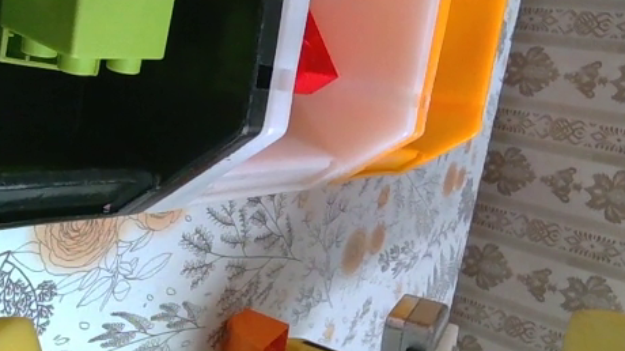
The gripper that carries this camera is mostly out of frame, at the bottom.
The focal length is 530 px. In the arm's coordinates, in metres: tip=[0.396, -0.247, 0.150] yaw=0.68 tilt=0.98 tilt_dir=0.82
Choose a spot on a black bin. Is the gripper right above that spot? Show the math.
Black bin: pixel (16, 196)
Going straight down, the gripper lands at: (17, 210)
Gap right in the image ≈ -0.001 m
Gap up in the image ≈ 0.006 m
Image right, in the arm's axes = (cos(yaw), sin(yaw)) = (cos(0.68), sin(0.68)) = (0.778, 0.629)
Image up, in the arm's axes = (-sin(yaw), cos(yaw)) = (-0.629, 0.778)
Move = gap right × image right + gap up × image up = -0.001 × (0.778, 0.629) + 0.006 × (-0.629, 0.778) = (-0.005, 0.004) m
Target = tip + move = (0.396, -0.247) + (-0.005, 0.004) = (0.391, -0.243) m
Distance to move = √((-0.005)² + 0.004²) = 0.006 m
Lined up (within 0.02 m)? 0.006 < 0.02, so yes
